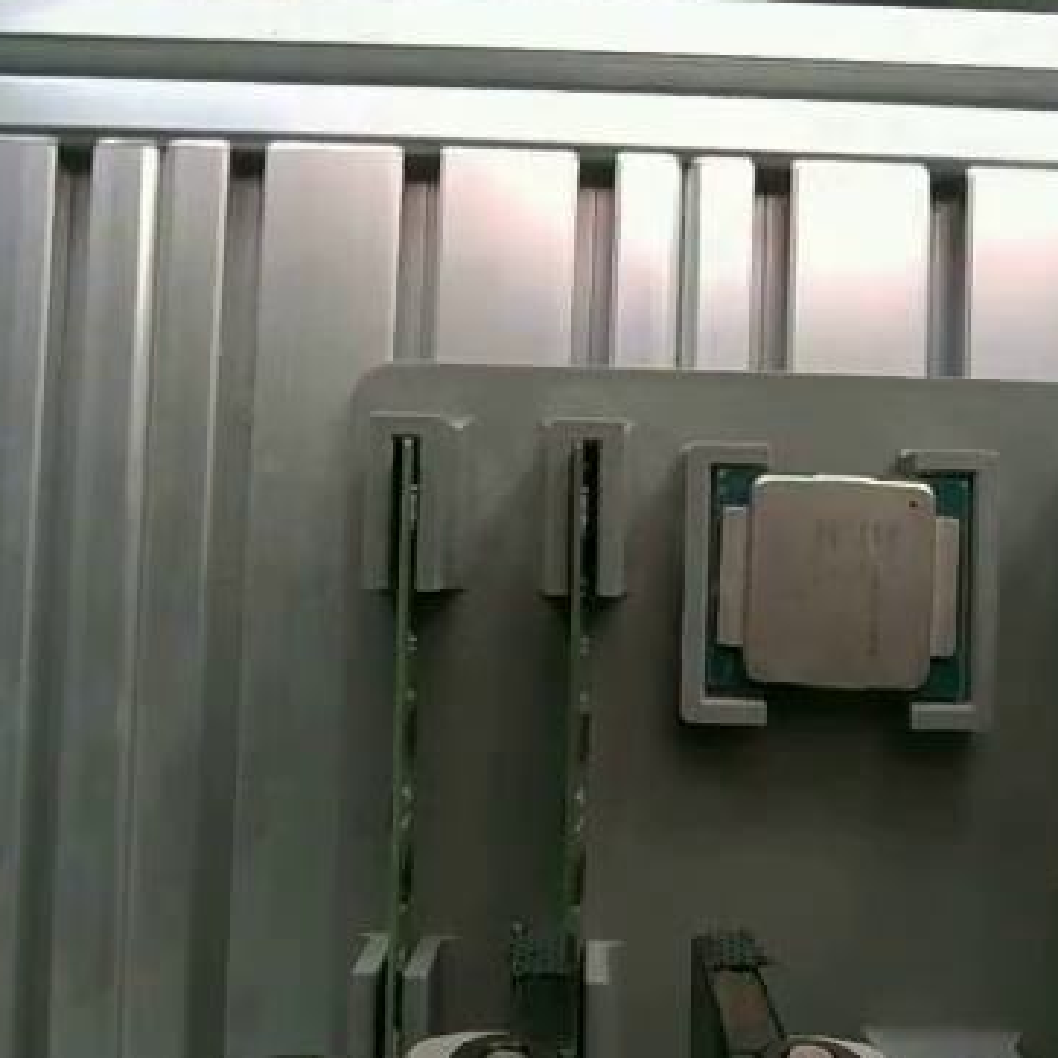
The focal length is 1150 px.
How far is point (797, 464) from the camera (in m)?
0.249
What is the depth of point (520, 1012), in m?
0.227
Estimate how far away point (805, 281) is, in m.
0.258
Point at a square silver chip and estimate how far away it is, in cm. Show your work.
Pixel: (843, 546)
Opposite edges: (835, 686), (843, 479)
Span in pixels = sqrt((843 - 835)^2 + (686 - 479)^2) = 207 px
Physical span: about 4.2 cm
Depth = focal length * physical span / span in pixels = 1150 * 4.2 / 207 = 23.3 cm
